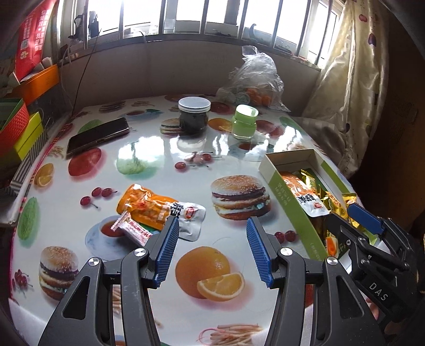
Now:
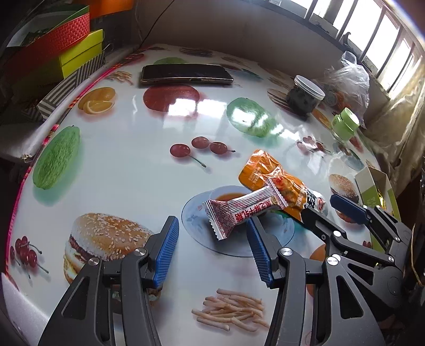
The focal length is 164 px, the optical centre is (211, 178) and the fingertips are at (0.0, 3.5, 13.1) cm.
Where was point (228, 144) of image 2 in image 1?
[113, 188]
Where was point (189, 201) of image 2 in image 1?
[88, 231]
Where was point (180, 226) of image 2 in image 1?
[84, 246]
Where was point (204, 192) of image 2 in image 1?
[96, 224]
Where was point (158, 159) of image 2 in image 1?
[74, 209]
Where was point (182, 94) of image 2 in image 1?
[90, 157]
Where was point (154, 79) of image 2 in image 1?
[73, 150]
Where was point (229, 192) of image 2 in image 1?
[109, 220]
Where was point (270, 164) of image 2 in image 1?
[138, 193]
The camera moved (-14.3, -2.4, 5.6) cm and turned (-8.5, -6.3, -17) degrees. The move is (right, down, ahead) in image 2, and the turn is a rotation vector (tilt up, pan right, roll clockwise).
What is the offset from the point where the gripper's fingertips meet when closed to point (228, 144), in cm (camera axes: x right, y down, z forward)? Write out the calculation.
Match in image 1: (113, 188)
Lens distortion: too large to triangulate
Estimated depth ≈ 18.4 cm
Right of the camera = (x - centre x) * depth / focal length = (228 - 211) * 18.4 / 164 = 1.9 cm
Down from the camera = (y - centre y) * depth / focal length = (144 - 178) * 18.4 / 164 = -3.8 cm
From the fingertips = (right, down, depth) - fingertips = (1.9, -3.8, 18.4) - (0.0, 3.5, 13.1) = (1.9, -7.3, 5.3) cm
Between the fingers? no
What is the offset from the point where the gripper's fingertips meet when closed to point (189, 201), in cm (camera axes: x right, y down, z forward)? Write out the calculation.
Match in image 1: (88, 231)
Lens distortion: too large to triangulate
Estimated depth ≈ 14.1 cm
Right of the camera = (x - centre x) * depth / focal length = (189 - 211) * 14.1 / 164 = -1.9 cm
Down from the camera = (y - centre y) * depth / focal length = (201 - 178) * 14.1 / 164 = 2.0 cm
From the fingertips = (right, down, depth) - fingertips = (-1.9, 2.0, 14.1) - (0.0, 3.5, 13.1) = (-1.9, -1.5, 1.0) cm
Between the fingers? maybe
